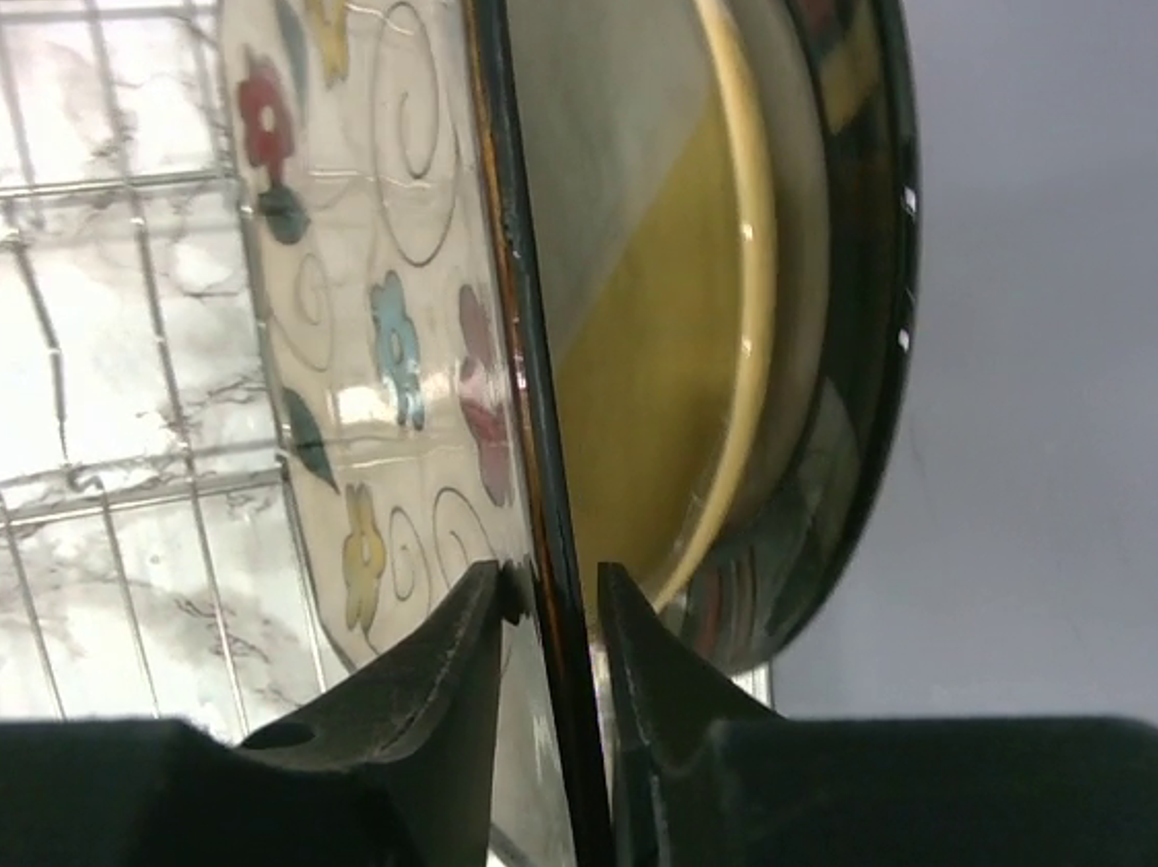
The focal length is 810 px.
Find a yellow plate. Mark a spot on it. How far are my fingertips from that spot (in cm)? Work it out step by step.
Where the fingertips would meet: pixel (551, 583), depth ≈ 14.9 cm
Yellow plate: pixel (664, 367), depth ≈ 15.5 cm
Forward = object depth − fingertip depth = 15.5 − 14.9 = 0.6 cm
Right of the fingertips ≈ 2.1 cm
Down from the fingertips ≈ -4.0 cm
Distance = √(forward² + right² + down²) = √(0.6² + 2.1² + (-4.0)²) = 4.6 cm
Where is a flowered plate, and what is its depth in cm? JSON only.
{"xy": [388, 322], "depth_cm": 18.0}
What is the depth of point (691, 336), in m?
0.152
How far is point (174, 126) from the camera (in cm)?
29.5
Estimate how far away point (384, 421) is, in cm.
19.8
